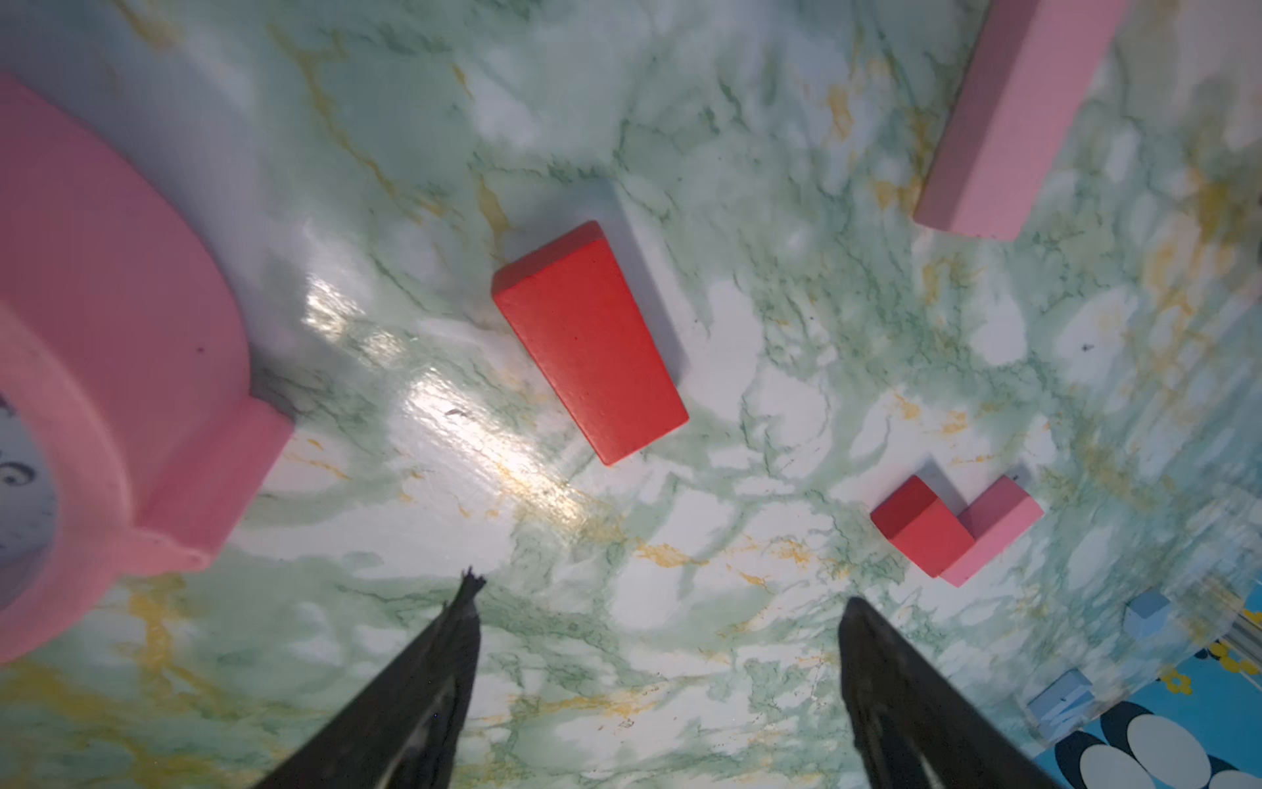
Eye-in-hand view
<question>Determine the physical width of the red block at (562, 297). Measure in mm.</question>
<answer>Roughly 29 millimeters.</answer>
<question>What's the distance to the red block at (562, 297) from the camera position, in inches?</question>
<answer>About 4.2 inches.</answer>
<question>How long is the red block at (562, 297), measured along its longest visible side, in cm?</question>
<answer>Approximately 6.1 centimeters.</answer>
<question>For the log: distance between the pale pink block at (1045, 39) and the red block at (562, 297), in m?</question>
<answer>Around 0.137 meters.</answer>
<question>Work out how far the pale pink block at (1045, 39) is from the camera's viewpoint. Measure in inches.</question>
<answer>Estimated at 4.4 inches.</answer>
